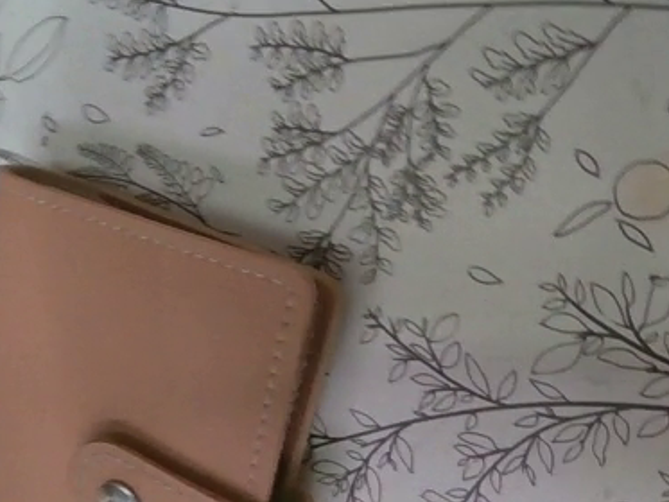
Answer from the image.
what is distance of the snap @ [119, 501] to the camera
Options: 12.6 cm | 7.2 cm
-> 12.6 cm
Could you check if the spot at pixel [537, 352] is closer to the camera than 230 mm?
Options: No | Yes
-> Yes
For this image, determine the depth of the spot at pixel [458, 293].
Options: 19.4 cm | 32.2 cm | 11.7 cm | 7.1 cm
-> 11.7 cm
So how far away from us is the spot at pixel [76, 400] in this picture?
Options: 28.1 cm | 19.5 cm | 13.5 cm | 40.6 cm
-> 13.5 cm
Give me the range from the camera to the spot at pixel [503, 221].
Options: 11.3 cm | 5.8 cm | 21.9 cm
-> 11.3 cm
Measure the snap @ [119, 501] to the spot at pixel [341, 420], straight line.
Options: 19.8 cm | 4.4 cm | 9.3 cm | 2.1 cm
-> 4.4 cm
